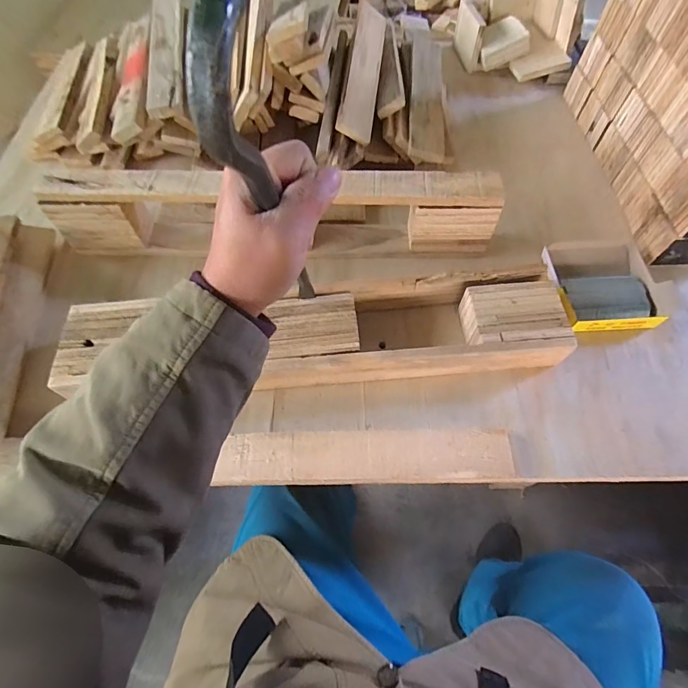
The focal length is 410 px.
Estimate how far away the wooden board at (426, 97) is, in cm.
76.7
